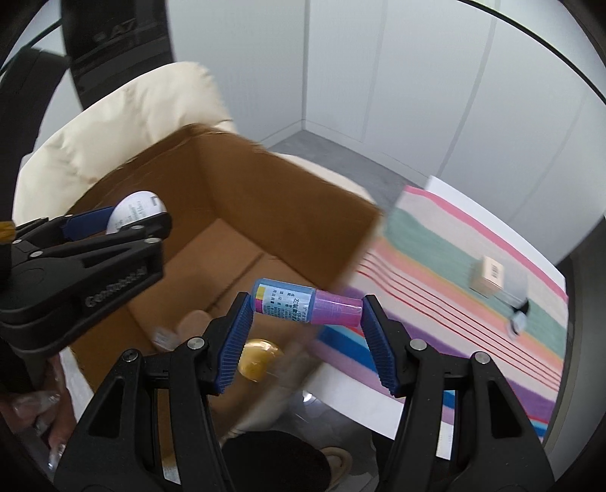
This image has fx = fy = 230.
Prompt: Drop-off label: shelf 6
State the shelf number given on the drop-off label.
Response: Shelf 6

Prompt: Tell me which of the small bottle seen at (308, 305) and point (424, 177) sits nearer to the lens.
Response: small bottle seen at (308, 305)

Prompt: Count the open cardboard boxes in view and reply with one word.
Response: One

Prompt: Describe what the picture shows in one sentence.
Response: A black robotic gripper holds a small pink and blue labelled tube above an open cardboard box, next to a striped surface.

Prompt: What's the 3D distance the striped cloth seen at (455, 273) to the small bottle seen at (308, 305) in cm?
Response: 36.6

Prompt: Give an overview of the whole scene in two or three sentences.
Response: Two dark gripper fingers pinch a small pink and purple tube with a light blue label, and another black robotic gripper is at the left. Behind them is an open brown cardboard box with a few items inside, with cream padded fabric beside it. To the right is a surface with colourful stripes holding a few small items, and pale panels stand in the background.

